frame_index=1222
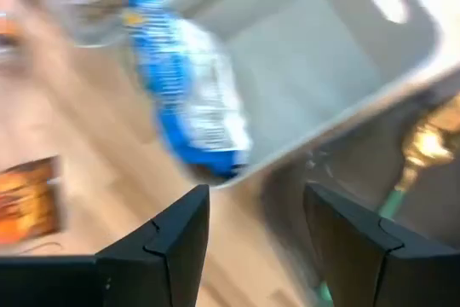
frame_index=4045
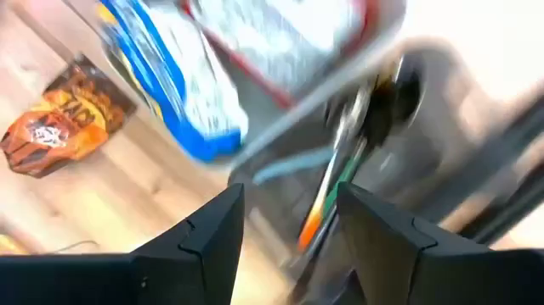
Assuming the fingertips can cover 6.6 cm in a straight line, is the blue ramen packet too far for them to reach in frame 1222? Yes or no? yes
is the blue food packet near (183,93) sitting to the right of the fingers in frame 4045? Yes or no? no
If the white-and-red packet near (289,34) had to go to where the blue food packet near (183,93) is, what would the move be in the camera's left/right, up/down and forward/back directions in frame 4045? left: 6.7 cm, down: 5.9 cm and back: 5.5 cm
